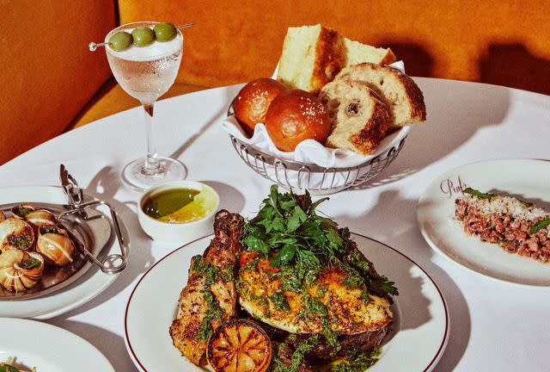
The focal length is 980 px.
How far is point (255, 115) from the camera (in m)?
1.092
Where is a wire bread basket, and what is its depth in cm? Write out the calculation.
Pixel: (309, 170)
Opposite edges: (239, 156), (388, 164)
Span in pixels = sqrt((388 - 239)**2 + (164 - 156)**2) = 149 px
True span ~ 16.1 cm
Distance = focal length * true span / span in pixels = 980 * 16.1 / 149 = 105.9 cm
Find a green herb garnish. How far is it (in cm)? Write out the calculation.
Pixel: (308, 254)
Opposite edges: (262, 206), (367, 300)
Span in pixels = sqrt((367 - 262)**2 + (300 - 206)**2) = 141 px
True span ~ 12.5 cm
Distance = focal length * true span / span in pixels = 980 * 12.5 / 141 = 86.9 cm
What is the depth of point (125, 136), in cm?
121.5
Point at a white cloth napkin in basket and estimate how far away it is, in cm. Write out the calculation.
Pixel: (312, 152)
Opposite edges: (223, 127), (396, 145)
Span in pixels = sqrt((396 - 223)**2 + (145 - 127)**2) = 174 px
True span ~ 18.5 cm
Distance = focal length * true span / span in pixels = 980 * 18.5 / 174 = 104.2 cm
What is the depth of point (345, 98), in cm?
110.5
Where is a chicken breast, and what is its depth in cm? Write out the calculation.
Pixel: (296, 306)
Opposite edges: (240, 285), (391, 319)
Span in pixels = sqrt((391 - 240)**2 + (319 - 285)**2) = 155 px
True span ~ 13.4 cm
Distance = focal length * true span / span in pixels = 980 * 13.4 / 155 = 84.7 cm
